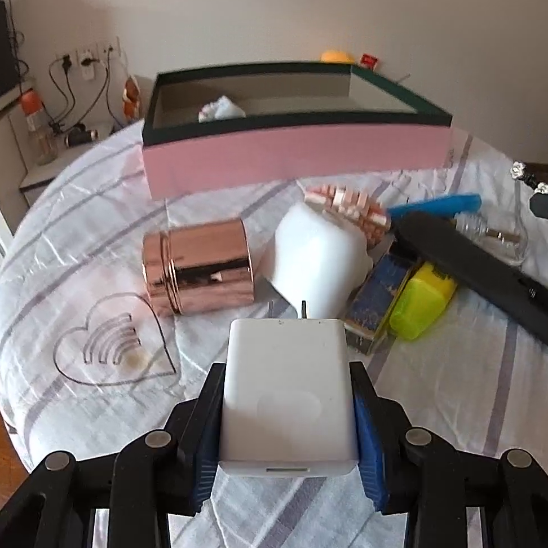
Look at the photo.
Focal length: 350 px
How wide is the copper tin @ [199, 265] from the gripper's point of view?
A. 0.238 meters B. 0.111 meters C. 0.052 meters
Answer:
C
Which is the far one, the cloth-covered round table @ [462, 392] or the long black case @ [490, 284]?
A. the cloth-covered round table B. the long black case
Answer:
B
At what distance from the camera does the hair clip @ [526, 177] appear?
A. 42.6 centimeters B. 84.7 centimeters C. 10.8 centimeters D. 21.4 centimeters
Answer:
D
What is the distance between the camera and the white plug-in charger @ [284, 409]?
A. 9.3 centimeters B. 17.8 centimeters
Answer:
A
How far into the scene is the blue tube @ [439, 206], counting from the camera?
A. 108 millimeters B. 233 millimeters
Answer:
B
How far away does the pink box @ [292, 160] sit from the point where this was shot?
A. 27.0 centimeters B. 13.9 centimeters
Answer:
A
